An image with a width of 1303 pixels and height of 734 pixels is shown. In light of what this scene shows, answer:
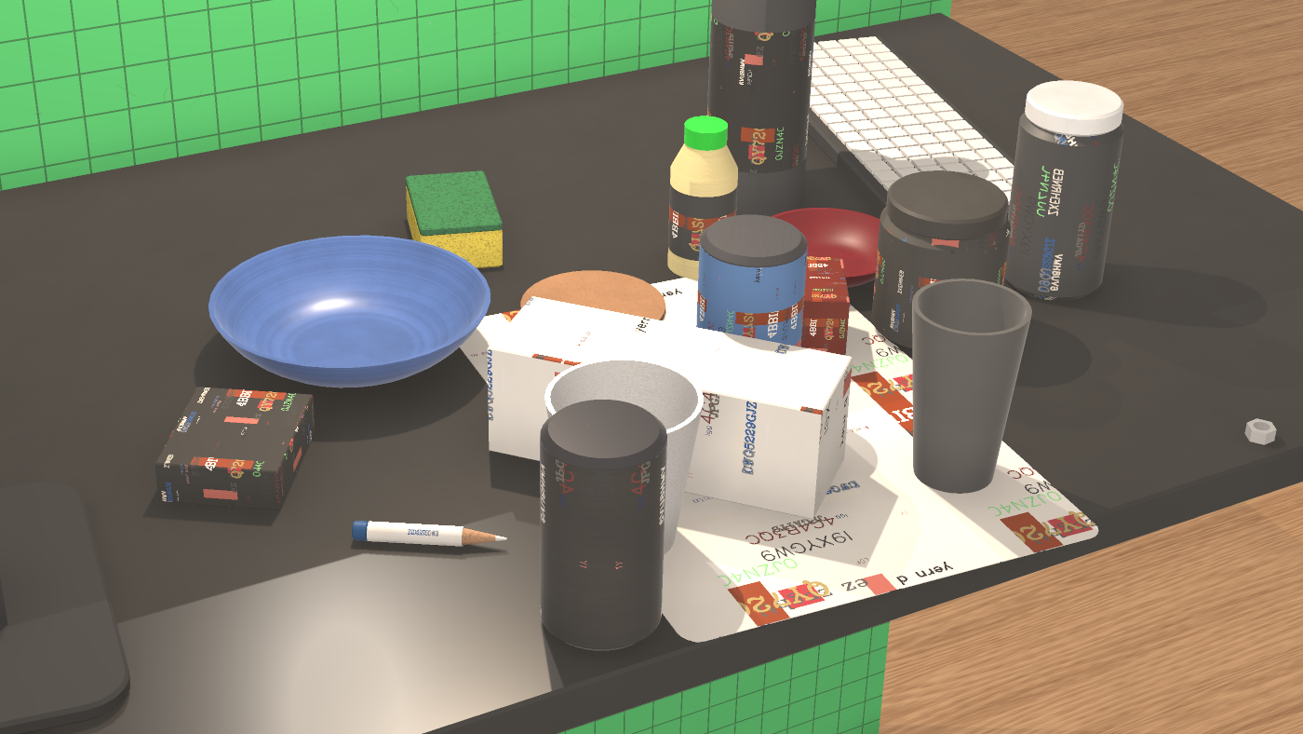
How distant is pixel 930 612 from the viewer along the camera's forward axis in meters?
2.627

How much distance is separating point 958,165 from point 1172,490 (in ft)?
1.425

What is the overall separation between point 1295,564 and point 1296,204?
111.9 centimetres

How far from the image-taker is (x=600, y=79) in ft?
5.980

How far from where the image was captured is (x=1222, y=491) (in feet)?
4.300

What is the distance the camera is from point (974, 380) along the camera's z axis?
4.026 feet

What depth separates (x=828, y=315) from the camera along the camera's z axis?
138.2 centimetres

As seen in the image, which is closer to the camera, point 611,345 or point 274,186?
point 611,345

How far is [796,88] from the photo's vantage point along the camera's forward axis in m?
1.547

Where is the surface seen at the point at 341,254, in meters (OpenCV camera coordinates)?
(-0.213, -0.077, 1.459)

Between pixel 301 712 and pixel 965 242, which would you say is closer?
pixel 301 712

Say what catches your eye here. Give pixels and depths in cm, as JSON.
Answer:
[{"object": "cup", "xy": [963, 378], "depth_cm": 122.7}, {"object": "box", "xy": [743, 383], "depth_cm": 123.8}]

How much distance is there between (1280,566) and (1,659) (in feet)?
6.545

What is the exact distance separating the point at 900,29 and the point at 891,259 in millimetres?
598

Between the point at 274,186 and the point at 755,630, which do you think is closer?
the point at 755,630

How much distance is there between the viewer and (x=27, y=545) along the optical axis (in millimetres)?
1190

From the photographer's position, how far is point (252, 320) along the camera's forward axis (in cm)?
140.6

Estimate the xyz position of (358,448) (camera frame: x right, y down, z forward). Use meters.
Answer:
(-0.180, 0.050, 1.304)
